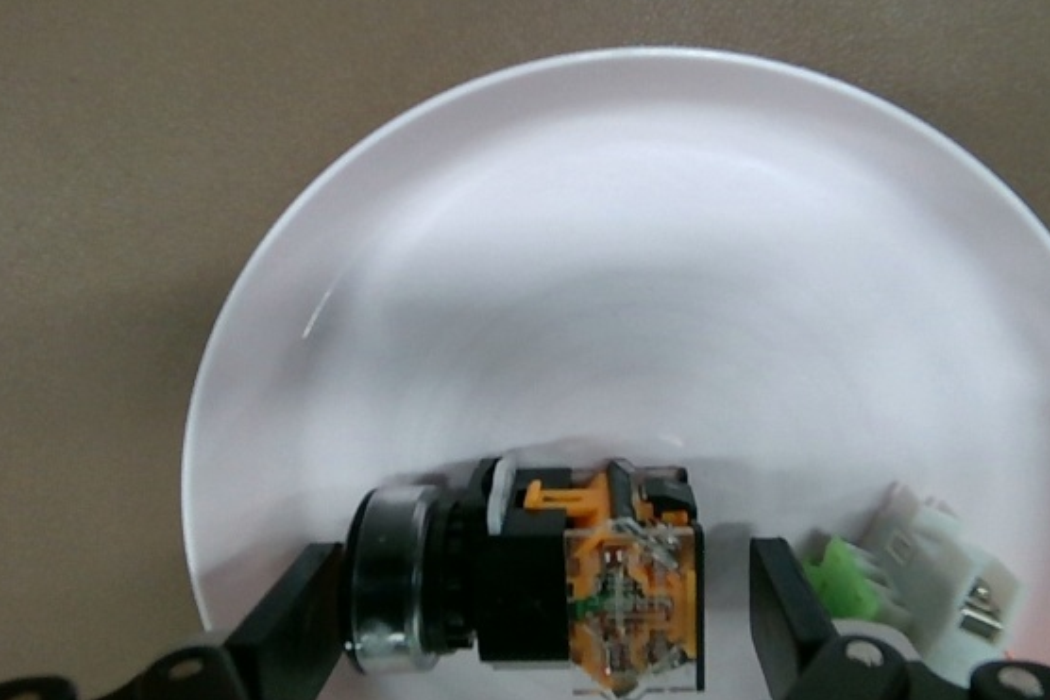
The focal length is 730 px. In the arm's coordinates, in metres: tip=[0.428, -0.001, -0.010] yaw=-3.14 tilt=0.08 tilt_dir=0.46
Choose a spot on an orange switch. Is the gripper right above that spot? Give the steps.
Orange switch: pixel (537, 582)
Spot straight below the gripper: (546, 557)
Gap right in the image ≈ 0.002 m
Gap up in the image ≈ 0.011 m (as if seen from straight overhead; perspective puts the point's pixel below the landing spot)
Image right, in the arm's axes = (cos(yaw), sin(yaw)) = (cos(-3.14), sin(-3.14)) = (-1.000, -0.002)
Image up, in the arm's axes = (-sin(yaw), cos(yaw)) = (0.002, -1.000)
Move = gap right × image right + gap up × image up = 0.002 × (-1.000, -0.002) + 0.011 × (0.002, -1.000) = (-0.002, -0.011) m
New position = tip + move = (0.428, -0.001) + (-0.002, -0.011) = (0.426, -0.012) m
Distance to move = √((-0.002)² + (-0.011)²) = 0.011 m
Lined up (within 0.02 m)? 0.011 < 0.02, so yes
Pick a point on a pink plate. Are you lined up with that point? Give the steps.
Pink plate: pixel (665, 250)
Spot straight below the gripper: (546, 557)
Gap right in the image ≈ 0.026 m
Gap up in the image ≈ 0.069 m
Image right, in the arm's axes = (cos(yaw), sin(yaw)) = (cos(-3.14), sin(-3.14)) = (-1.000, -0.002)
Image up, in the arm's axes = (-sin(yaw), cos(yaw)) = (0.002, -1.000)
Move = gap right × image right + gap up × image up = 0.026 × (-1.000, -0.002) + 0.069 × (0.002, -1.000) = (-0.026, -0.069) m
New position = tip + move = (0.428, -0.001) + (-0.026, -0.069) = (0.402, -0.070) m
Distance to move = √((-0.026)² + (-0.069)²) = 0.074 m
Lined up (within 0.02 m)? 0.074 ≥ 0.02, so no
